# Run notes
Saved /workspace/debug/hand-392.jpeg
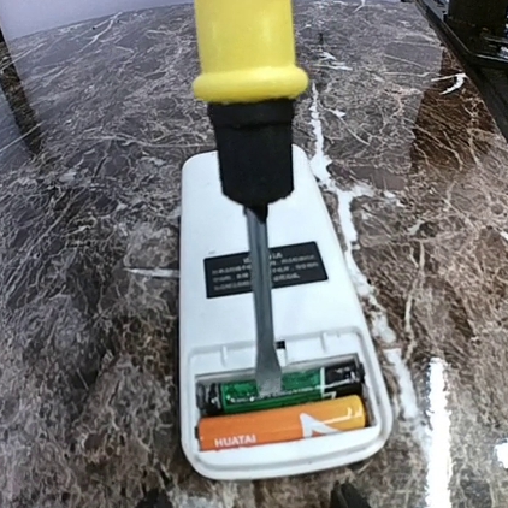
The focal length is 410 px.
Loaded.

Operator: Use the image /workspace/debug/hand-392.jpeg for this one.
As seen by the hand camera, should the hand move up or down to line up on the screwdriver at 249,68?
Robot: up
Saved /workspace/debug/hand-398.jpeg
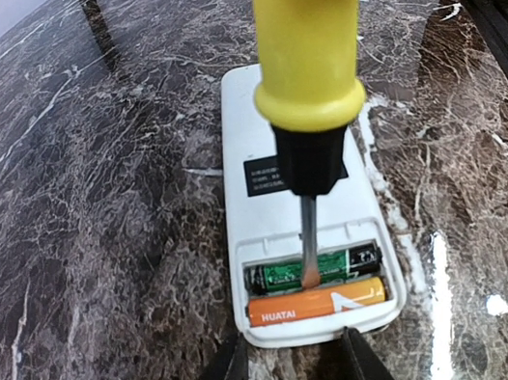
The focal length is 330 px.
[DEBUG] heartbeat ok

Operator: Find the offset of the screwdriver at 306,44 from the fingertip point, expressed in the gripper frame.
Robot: 0.0 cm to the right, then 8.5 cm up, then 1.6 cm back
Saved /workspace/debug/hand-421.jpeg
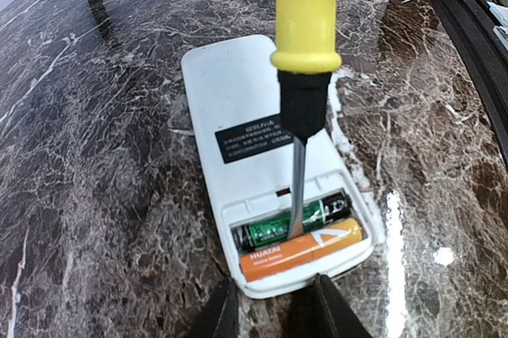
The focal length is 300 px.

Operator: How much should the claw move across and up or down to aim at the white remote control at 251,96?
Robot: 1.1 cm to the left, then 4.7 cm up
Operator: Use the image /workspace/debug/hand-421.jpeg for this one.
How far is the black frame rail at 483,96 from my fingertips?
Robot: 16.8 cm
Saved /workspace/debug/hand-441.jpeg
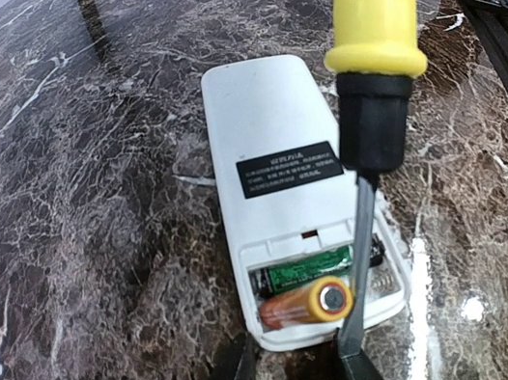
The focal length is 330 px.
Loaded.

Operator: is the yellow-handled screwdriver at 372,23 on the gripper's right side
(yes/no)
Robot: yes
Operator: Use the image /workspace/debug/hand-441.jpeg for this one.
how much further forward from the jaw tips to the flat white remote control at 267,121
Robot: 6.9 cm
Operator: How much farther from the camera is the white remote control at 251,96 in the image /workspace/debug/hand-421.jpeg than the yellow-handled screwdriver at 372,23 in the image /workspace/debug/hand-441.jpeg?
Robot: 8.3 cm
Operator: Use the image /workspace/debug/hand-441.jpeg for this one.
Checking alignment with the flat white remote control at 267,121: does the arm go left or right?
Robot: left
